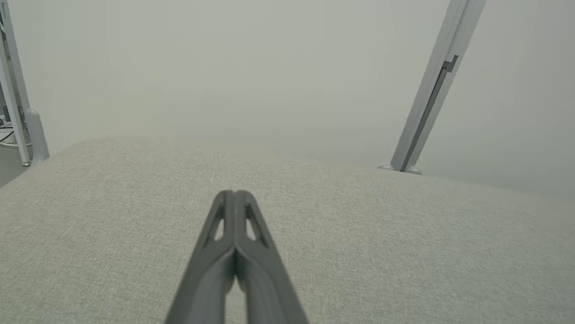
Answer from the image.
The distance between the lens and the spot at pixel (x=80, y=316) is 19 cm.
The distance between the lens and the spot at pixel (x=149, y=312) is 20 cm.
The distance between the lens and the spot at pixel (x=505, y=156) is 77 cm.
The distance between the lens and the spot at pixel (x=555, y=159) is 77 cm.
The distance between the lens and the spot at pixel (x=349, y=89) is 70 cm.
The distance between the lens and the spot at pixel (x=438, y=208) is 38 cm.
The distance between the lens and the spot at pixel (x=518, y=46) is 67 cm.
